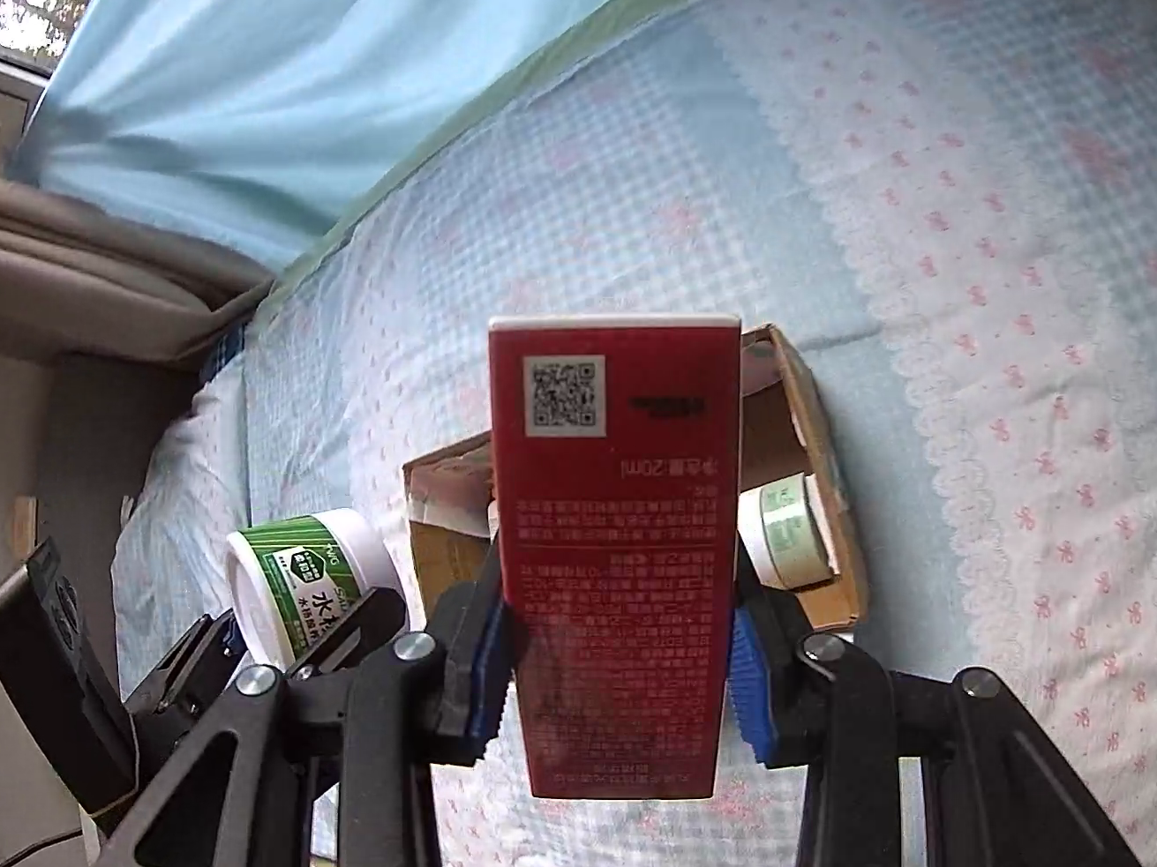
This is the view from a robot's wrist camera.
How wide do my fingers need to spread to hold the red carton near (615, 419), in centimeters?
Roughly 3.9 centimeters.
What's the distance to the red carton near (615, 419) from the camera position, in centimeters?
Roughly 8.4 centimeters.
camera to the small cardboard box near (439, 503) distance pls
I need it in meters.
Roughly 0.430 meters.
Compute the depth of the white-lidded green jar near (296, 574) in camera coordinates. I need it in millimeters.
Roughly 159 millimeters.
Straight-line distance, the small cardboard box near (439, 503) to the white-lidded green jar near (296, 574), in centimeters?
Roughly 27.4 centimeters.
